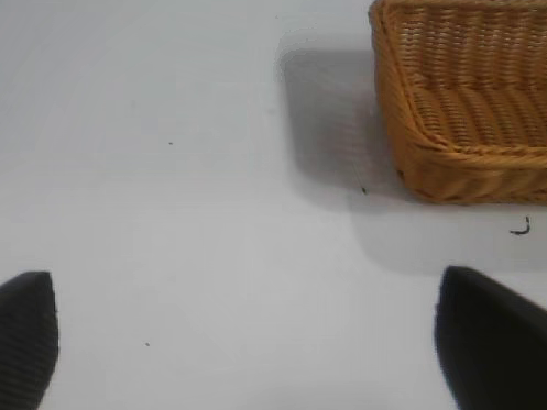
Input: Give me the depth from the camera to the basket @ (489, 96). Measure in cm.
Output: Close to 53.8 cm.
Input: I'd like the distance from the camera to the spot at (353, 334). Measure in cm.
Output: I'd say 39.0 cm.
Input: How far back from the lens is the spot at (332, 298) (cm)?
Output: Its depth is about 40.5 cm.
